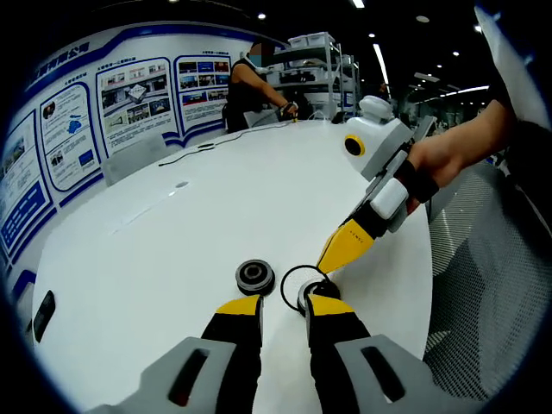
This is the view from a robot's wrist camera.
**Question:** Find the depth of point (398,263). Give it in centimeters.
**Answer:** 19.8 cm, roughly.

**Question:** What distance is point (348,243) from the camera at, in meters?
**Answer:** Depth: 0.136 m.

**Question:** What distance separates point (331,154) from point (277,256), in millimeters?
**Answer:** About 464 mm.

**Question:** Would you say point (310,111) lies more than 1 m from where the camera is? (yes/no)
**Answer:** yes

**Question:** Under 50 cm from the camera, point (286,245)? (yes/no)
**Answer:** yes

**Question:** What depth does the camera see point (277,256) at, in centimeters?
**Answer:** I'd say 23.4 cm.

